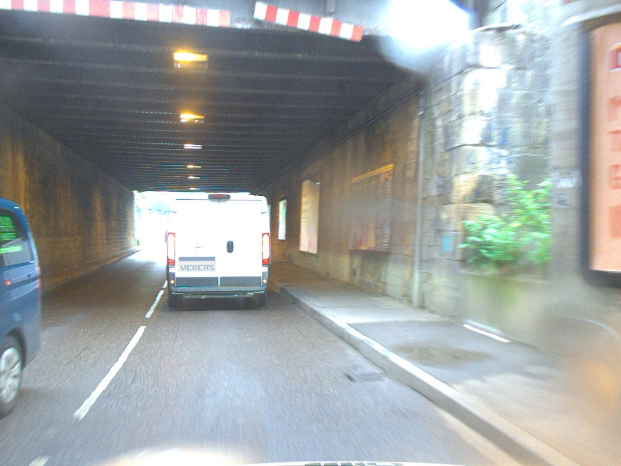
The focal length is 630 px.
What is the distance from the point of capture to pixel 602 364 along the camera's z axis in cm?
676

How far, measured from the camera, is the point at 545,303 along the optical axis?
24.5 ft

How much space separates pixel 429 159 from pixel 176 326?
17.5 feet

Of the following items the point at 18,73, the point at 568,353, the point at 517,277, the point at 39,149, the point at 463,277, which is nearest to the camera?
the point at 568,353

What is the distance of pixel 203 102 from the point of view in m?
15.9

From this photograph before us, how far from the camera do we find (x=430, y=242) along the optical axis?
1121 centimetres

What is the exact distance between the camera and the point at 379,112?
14.5m

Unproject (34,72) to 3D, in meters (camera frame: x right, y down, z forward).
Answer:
(-6.04, -3.34, 13.82)

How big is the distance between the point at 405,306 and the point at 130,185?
32803 millimetres

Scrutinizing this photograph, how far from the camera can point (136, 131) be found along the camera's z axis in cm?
1991

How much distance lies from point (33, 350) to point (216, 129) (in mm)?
15232

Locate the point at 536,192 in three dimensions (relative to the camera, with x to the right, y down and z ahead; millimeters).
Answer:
(3616, -614, 9936)

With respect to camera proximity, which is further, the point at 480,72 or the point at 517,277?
the point at 480,72

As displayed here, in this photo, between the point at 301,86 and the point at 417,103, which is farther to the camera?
the point at 301,86

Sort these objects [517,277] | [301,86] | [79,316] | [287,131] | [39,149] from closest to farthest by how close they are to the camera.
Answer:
[517,277], [79,316], [301,86], [39,149], [287,131]

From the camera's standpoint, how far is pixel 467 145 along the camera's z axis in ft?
32.2

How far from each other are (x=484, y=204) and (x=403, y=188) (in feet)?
10.3

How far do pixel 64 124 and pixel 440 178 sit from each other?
13368 mm

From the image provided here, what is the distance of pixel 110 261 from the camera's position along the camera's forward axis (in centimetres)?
3046

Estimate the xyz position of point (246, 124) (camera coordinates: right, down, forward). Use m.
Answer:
(-1.94, -3.15, 19.15)

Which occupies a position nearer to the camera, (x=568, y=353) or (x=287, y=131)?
(x=568, y=353)

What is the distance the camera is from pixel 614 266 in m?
6.52

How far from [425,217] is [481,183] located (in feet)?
5.89
